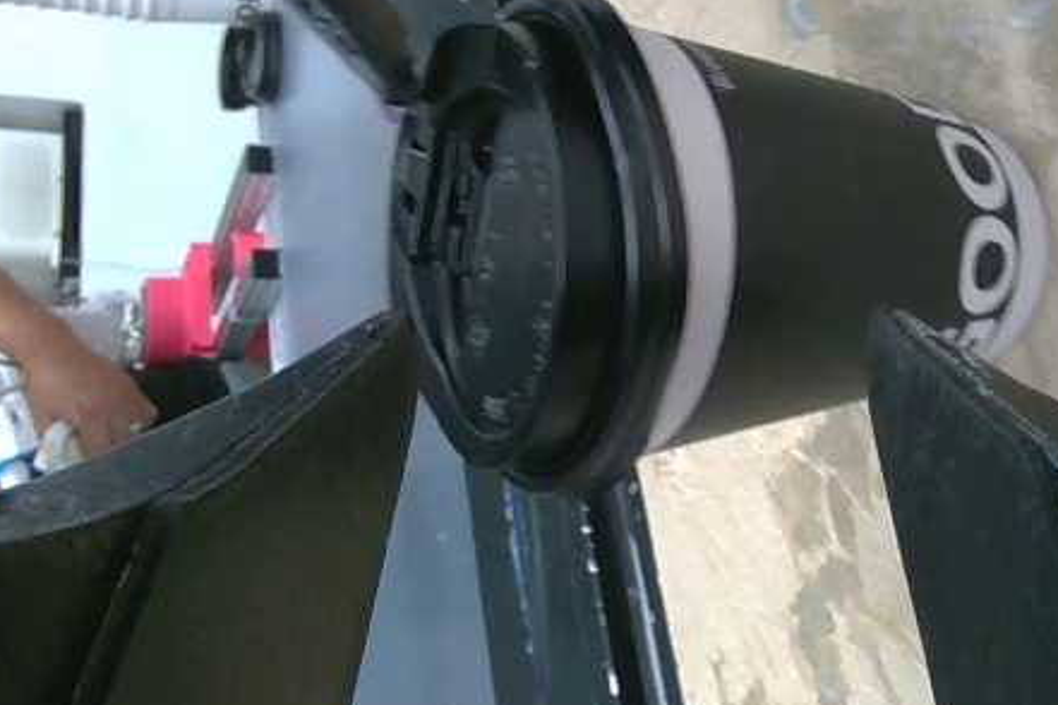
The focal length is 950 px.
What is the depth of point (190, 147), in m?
2.438
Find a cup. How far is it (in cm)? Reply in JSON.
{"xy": [653, 233], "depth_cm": 13.7}
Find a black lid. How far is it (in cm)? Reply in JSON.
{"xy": [536, 240], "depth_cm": 14.4}
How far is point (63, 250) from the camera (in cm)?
227.4
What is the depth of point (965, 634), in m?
0.105
